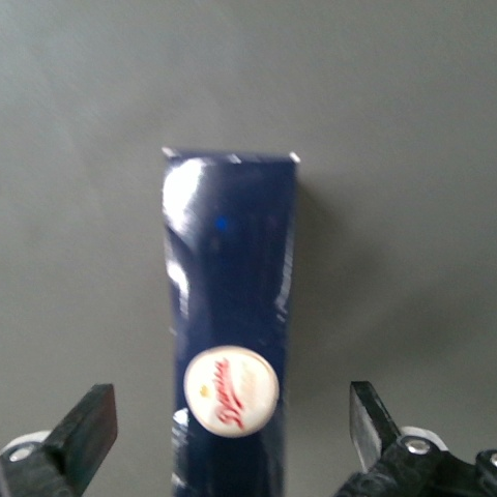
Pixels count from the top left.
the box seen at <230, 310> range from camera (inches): 5.7
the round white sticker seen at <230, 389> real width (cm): 3.4
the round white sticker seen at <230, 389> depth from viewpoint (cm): 14.5
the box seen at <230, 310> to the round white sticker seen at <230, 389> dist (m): 0.029
